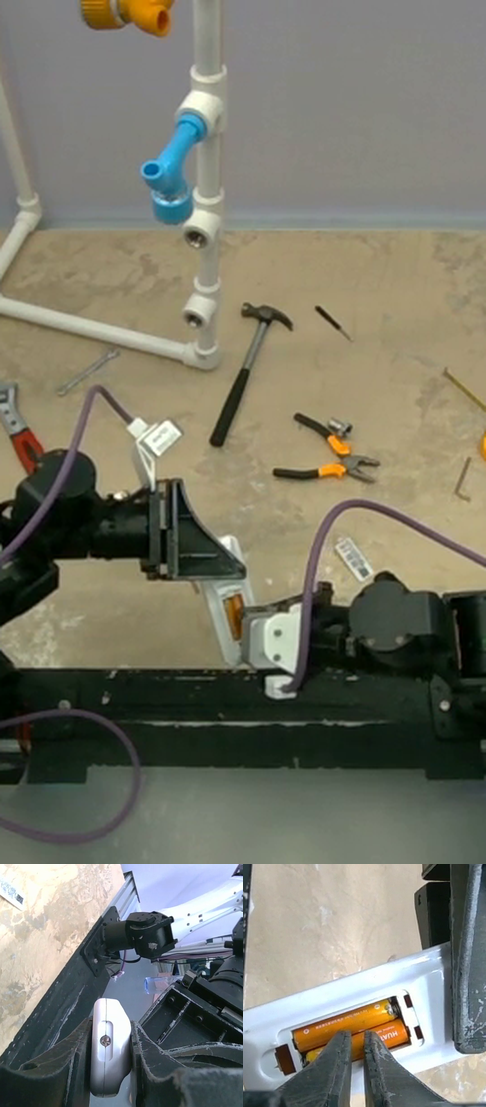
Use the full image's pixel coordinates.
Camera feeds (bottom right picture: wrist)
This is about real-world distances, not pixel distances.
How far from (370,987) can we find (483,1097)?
275 mm

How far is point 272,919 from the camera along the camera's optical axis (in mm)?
319

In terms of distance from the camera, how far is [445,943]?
0.515 ft

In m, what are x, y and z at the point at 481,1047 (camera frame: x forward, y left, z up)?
(0.143, -0.045, -0.024)

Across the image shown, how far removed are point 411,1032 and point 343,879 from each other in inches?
10.06

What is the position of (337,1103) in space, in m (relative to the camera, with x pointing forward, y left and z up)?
(0.078, 0.006, -0.025)

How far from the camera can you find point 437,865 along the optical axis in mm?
164

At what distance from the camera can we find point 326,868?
36.2 centimetres

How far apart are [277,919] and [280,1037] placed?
0.651 ft

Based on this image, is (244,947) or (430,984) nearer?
(430,984)

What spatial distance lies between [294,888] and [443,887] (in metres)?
0.197

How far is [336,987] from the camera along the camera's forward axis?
14.9cm

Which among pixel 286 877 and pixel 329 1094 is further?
pixel 286 877

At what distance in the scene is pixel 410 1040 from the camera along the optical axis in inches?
5.84

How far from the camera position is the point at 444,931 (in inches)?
6.85

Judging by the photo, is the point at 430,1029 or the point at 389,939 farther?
the point at 389,939

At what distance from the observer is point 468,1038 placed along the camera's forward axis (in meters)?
0.142

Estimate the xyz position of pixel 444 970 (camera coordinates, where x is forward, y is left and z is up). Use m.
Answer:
(0.151, -0.032, 0.006)

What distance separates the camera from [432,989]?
15.0cm

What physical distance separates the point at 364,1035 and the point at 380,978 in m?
0.024

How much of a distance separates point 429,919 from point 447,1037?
58mm

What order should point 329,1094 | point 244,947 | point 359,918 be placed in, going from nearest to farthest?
point 329,1094 → point 244,947 → point 359,918

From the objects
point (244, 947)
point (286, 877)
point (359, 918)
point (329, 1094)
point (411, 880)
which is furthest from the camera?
point (411, 880)
